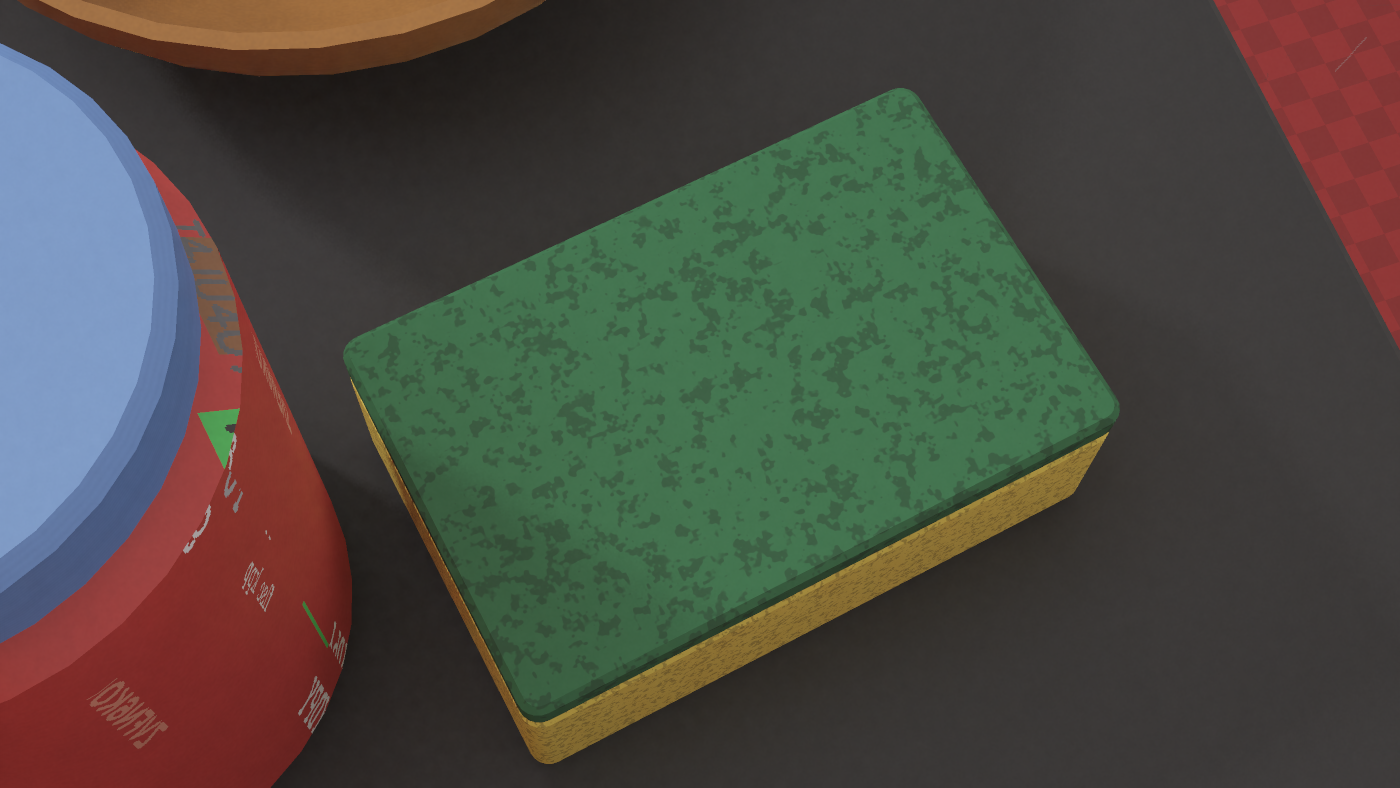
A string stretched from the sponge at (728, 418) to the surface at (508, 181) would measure 7 centimetres.
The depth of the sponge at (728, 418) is 28 centimetres.
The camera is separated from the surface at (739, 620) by 28 centimetres.
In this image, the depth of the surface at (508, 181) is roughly 33 centimetres.
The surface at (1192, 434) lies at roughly 32 centimetres from the camera.
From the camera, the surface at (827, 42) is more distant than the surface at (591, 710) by 7 centimetres.
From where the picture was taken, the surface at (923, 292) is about 29 centimetres away.
